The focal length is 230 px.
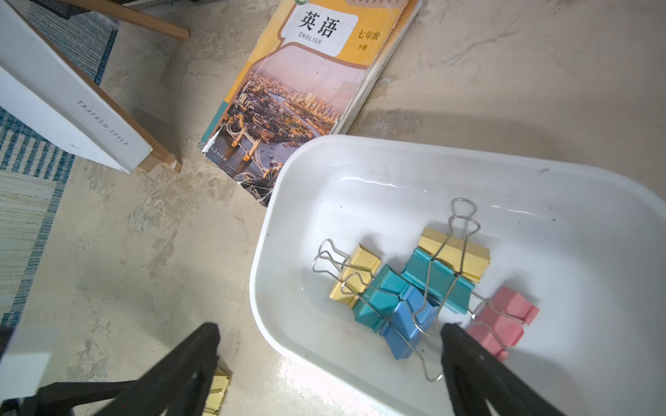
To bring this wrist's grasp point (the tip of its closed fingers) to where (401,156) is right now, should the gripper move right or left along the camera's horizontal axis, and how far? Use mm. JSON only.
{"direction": "right", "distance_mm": 55}

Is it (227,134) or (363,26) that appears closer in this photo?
(363,26)

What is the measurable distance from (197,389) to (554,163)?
205 mm

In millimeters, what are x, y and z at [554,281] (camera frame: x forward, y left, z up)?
(176, -170, -53)

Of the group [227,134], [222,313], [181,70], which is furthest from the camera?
[181,70]

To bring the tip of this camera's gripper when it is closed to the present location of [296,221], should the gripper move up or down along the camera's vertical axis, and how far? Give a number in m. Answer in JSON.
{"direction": "up", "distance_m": 0.036}

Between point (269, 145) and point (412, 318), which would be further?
point (269, 145)

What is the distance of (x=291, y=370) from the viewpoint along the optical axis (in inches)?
9.39

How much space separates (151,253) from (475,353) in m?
0.406

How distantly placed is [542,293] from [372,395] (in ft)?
0.480

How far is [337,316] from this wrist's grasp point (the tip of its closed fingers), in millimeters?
146

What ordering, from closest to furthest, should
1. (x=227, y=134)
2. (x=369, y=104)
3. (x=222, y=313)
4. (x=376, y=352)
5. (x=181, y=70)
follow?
(x=376, y=352)
(x=369, y=104)
(x=222, y=313)
(x=227, y=134)
(x=181, y=70)

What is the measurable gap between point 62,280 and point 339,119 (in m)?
0.547

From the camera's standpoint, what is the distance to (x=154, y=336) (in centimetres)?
31.2

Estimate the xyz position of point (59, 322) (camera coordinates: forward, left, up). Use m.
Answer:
(0.392, 0.453, -0.182)

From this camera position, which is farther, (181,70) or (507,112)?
(181,70)

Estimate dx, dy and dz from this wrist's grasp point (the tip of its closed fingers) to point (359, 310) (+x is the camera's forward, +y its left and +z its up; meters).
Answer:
(0.113, -0.026, -0.036)

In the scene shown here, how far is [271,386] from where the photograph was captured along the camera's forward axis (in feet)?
0.797

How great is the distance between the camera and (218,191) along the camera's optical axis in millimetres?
316

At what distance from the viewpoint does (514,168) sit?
0.484 feet

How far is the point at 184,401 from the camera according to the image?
0.078 m

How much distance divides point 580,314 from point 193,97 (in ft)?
1.639

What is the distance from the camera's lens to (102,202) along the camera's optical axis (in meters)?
0.408

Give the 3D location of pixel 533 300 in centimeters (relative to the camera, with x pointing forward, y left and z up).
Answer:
(17.9, -15.7, -6.8)

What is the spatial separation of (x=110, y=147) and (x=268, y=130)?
0.176m

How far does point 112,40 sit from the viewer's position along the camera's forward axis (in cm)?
52.0

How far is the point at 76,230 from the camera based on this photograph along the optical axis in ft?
1.384
